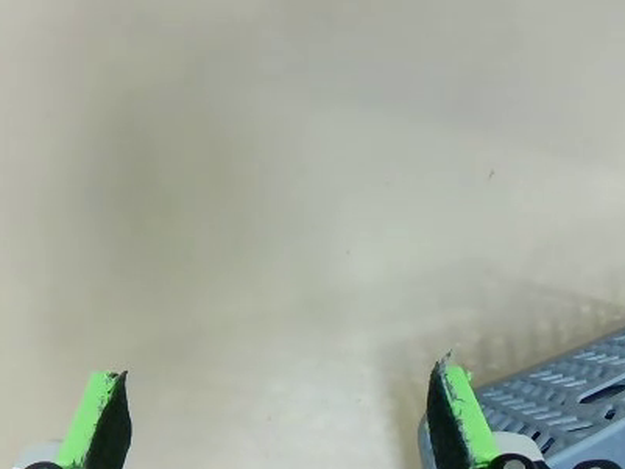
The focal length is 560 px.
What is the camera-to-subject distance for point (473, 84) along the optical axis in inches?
12.63

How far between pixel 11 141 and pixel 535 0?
334 mm

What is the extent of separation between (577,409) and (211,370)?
186 millimetres

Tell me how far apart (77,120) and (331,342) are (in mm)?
183

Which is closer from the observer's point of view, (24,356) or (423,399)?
(24,356)

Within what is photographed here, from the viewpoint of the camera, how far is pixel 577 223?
0.331 metres

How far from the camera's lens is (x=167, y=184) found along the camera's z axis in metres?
0.290

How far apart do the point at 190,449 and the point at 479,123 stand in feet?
0.815

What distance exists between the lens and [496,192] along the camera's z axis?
1.055ft

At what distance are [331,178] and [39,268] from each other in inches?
6.52

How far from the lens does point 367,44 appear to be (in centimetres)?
31.0

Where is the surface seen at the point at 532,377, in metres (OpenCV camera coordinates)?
(0.126, 0.082, 0.300)

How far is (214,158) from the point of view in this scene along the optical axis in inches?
11.59

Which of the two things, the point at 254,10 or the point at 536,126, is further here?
the point at 536,126

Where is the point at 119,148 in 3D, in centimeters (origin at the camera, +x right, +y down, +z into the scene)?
(-10.3, -4.6, 28.6)

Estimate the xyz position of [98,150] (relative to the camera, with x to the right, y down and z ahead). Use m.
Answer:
(-0.114, -0.045, 0.284)

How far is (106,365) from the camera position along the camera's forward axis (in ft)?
0.926

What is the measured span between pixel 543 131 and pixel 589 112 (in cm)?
4.3

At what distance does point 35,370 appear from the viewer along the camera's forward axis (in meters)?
0.275

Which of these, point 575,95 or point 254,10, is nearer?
point 254,10

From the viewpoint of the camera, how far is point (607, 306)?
1.097ft
